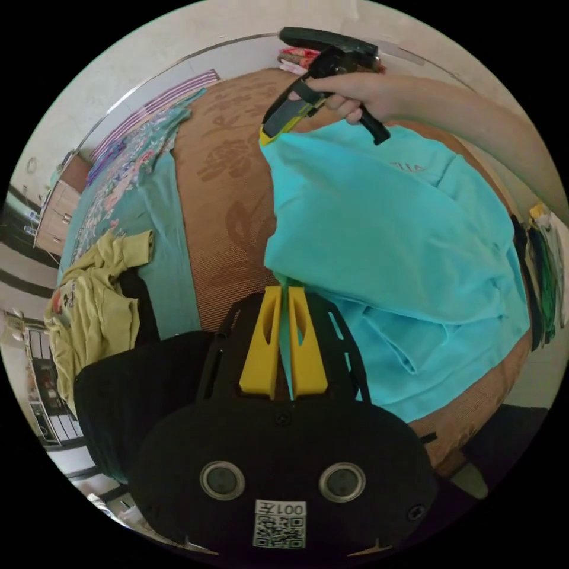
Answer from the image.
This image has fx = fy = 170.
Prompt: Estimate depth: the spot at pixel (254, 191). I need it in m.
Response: 0.248 m.

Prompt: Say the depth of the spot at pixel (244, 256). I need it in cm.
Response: 22.3 cm.

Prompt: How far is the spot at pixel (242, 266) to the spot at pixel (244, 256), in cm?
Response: 1.5 cm.

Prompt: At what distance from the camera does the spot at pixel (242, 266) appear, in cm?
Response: 21.9 cm.

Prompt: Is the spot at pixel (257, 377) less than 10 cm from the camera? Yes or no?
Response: Yes.

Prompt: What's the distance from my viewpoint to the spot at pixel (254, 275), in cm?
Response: 21.5 cm.

